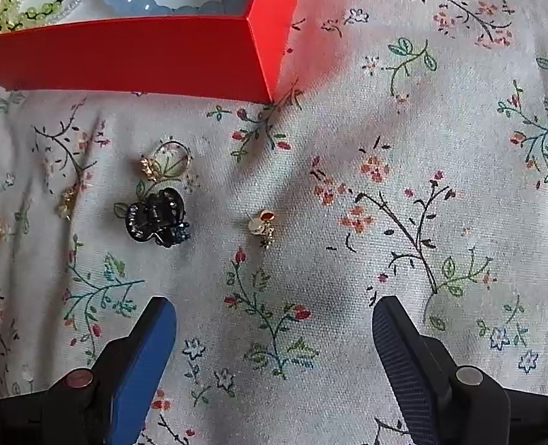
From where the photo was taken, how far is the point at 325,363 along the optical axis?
5.14 inches

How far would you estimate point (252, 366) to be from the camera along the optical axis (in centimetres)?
13.6

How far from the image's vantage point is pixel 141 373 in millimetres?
83

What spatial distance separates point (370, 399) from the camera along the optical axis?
0.124 meters

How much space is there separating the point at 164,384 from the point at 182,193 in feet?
0.270

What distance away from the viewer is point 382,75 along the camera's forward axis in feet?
0.471

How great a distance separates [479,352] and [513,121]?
0.098m

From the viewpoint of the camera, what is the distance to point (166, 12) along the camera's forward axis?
5.02 inches

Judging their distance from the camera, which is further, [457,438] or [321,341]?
[321,341]

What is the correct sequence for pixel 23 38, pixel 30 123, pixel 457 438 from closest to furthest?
pixel 457 438, pixel 23 38, pixel 30 123

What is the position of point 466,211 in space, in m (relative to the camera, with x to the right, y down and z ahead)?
(0.075, -0.004, 0.131)

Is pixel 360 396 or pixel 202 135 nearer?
pixel 360 396

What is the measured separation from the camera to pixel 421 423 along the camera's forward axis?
71 millimetres

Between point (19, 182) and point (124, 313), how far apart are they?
98mm

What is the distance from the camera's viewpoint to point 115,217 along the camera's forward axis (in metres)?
0.157

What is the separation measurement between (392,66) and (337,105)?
0.102 feet

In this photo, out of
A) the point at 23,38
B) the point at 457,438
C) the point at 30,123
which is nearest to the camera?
the point at 457,438

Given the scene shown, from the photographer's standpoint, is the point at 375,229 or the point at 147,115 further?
the point at 147,115

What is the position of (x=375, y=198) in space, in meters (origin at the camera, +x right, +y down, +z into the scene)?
(0.038, -0.009, 0.136)

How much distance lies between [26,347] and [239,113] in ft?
0.510

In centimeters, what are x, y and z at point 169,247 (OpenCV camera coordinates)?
(-4.3, 1.0, 14.8)

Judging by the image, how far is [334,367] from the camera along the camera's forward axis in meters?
0.130
